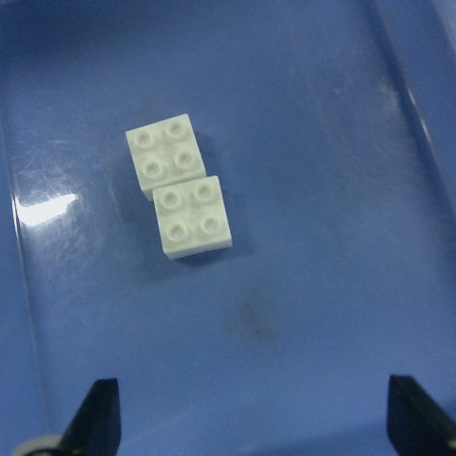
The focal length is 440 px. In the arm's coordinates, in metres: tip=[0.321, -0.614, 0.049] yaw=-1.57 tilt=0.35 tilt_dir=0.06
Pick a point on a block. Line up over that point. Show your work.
Block: at (164, 151)
Going straight down, the gripper lands at: (247, 380)
Error right in the picture ~ -0.038 m
Error up in the picture ~ 0.105 m
Picture right, in the arm's axes = (cos(yaw), sin(yaw)) = (cos(-1.57), sin(-1.57)) = (0.001, -1.000)
Picture up, in the arm's axes = (-sin(yaw), cos(yaw)) = (1.000, 0.001)
Move = error right * picture right + error up * picture up = -0.038 * (0.001, -1.000) + 0.105 * (1.000, 0.001) = (0.105, 0.038) m
Goal = tip + move = (0.321, -0.614) + (0.105, 0.038) = (0.426, -0.576) m
Distance to move = sqrt(0.105**2 + 0.038**2) = 0.112 m
Lined up to begin with (within 0.02 m)? 0.112 >= 0.02, so no
